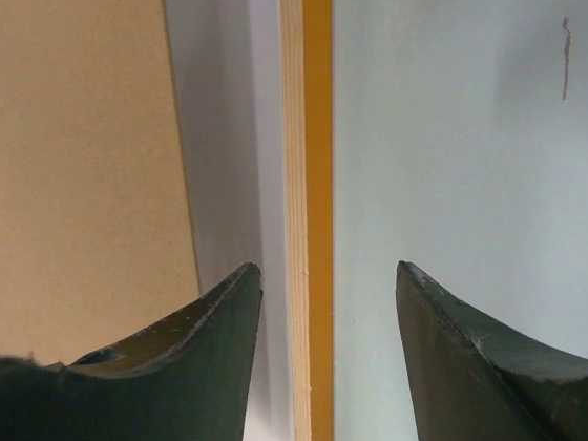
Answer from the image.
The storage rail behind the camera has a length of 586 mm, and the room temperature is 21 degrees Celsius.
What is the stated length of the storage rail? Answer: The stated length of the storage rail is 586 mm.
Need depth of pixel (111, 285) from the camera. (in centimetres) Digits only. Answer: 26.4
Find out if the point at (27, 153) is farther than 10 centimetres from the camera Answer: Yes
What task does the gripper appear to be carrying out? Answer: The gripper appears to be positioned over the long strip, possibly in order to grasp it.
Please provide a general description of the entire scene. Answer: Two dark gripper fingers extend into the view from the lower edge, above a pale, flat surface. A long strip with an orange-yellow face runs between them from the top of the view to the bottom. A flat brown surface occupies the left side, and a short, thin dark mark is visible at the upper right.
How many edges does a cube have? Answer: A cube has twelve edges.
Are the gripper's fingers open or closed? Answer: Open, with the fingers apart.
